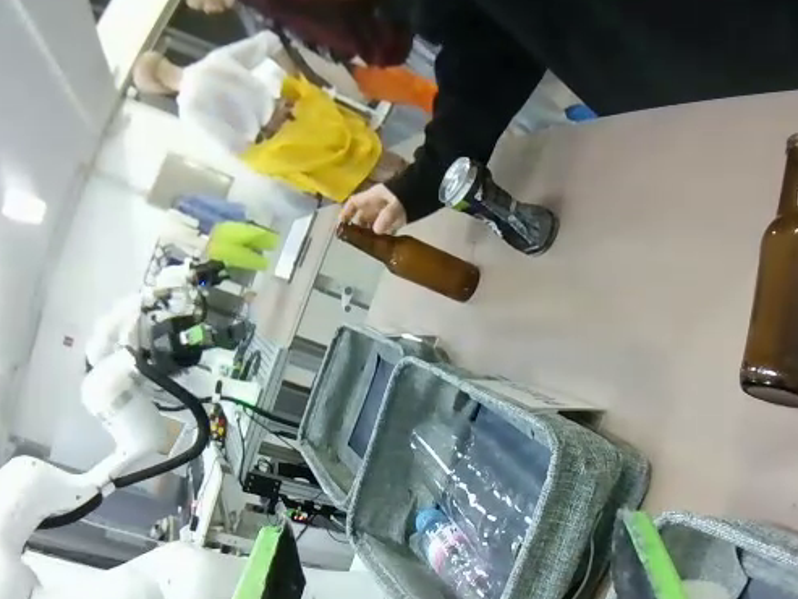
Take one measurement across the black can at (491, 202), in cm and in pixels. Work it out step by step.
Real span ≈ 14.3 cm
Opposite edges: (445, 173), (552, 240)
Span in pixels = √((552 − 445)² + (240 − 173)²) = 126 px
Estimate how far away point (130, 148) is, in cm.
453.2
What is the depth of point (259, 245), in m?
5.380
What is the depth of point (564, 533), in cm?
40.7
